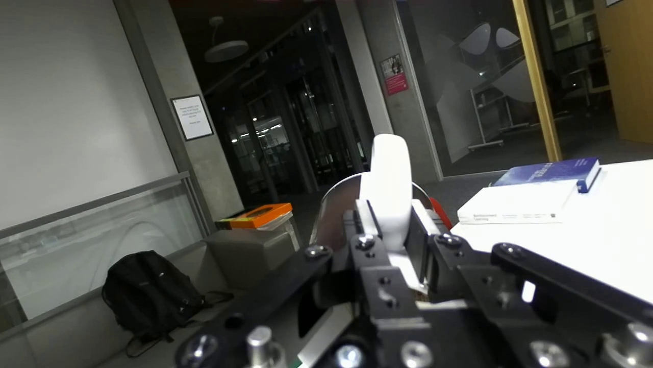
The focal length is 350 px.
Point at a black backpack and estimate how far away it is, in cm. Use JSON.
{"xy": [153, 298], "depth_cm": 164.1}
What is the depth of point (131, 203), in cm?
237.2
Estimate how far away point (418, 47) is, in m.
4.441
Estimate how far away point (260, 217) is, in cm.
222.9
